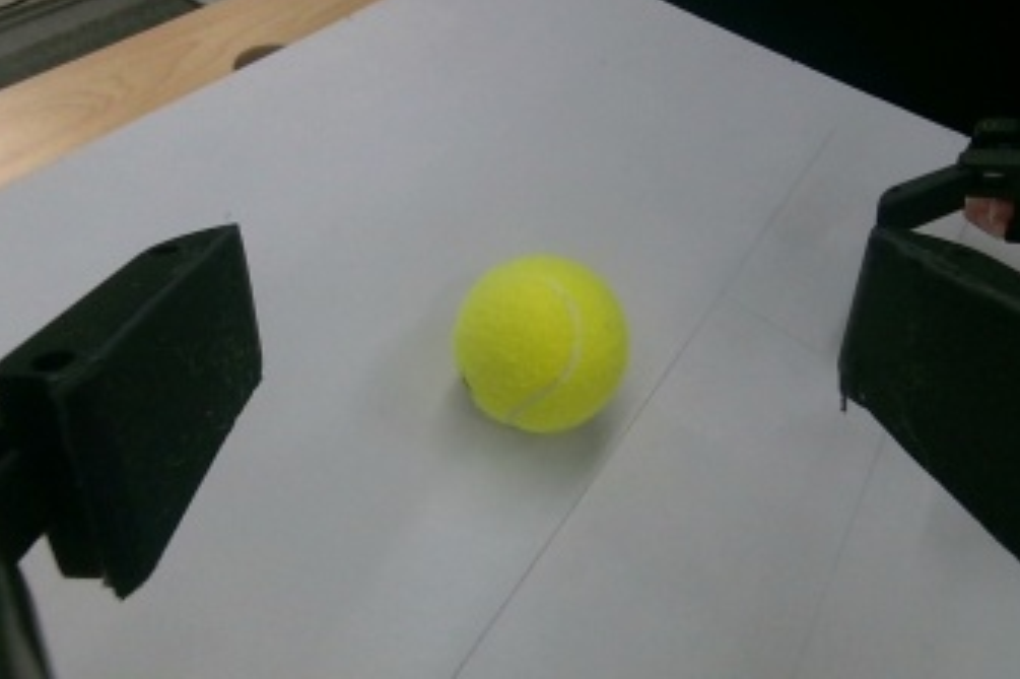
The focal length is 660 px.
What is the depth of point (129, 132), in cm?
34.3
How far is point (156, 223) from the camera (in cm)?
30.7
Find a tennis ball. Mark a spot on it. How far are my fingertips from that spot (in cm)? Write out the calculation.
Where the fingertips would meet: at (537, 285), depth ≈ 10.8 cm
Tennis ball: at (543, 342), depth ≈ 22.3 cm
Ahead = object depth - fingertip depth = 22.3 - 10.8 = 11.5 cm
Right of the fingertips ≈ 0.7 cm
Down from the fingertips ≈ 1.4 cm
Straight-line distance = √(ahead² + right² + down²) = √(11.5² + 0.7² + 1.4²) = 11.6 cm
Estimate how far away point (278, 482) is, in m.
0.241
